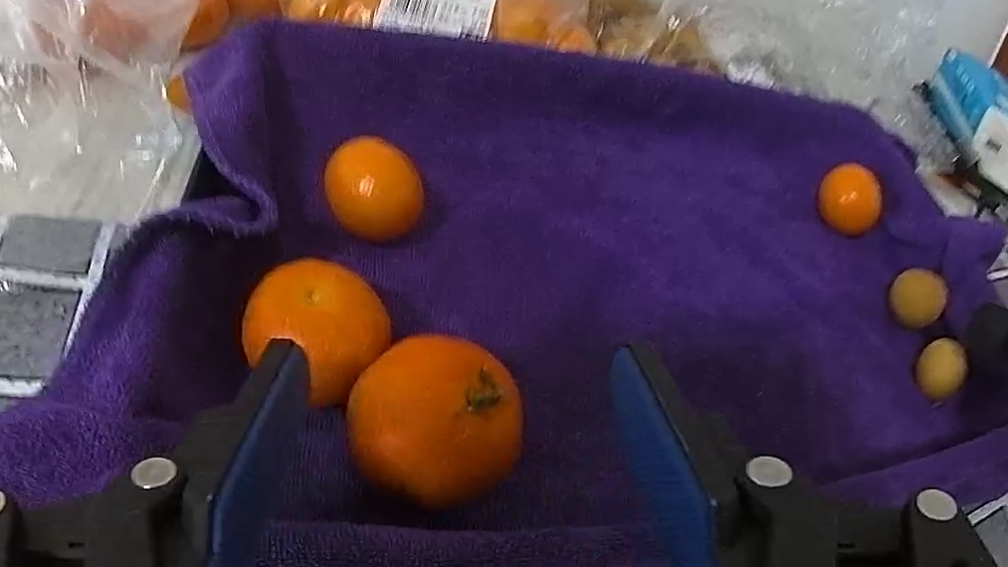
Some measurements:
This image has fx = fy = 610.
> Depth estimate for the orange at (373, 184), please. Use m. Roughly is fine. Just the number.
0.19
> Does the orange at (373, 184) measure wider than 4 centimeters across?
No.
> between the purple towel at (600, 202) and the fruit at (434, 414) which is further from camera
purple towel
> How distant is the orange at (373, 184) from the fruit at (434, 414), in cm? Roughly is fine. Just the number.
8
